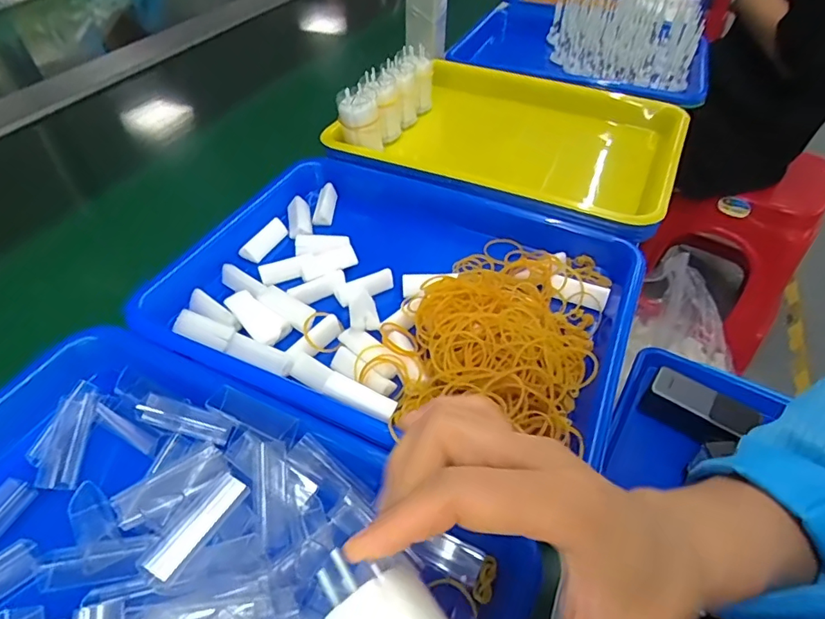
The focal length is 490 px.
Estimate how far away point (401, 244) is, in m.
0.35
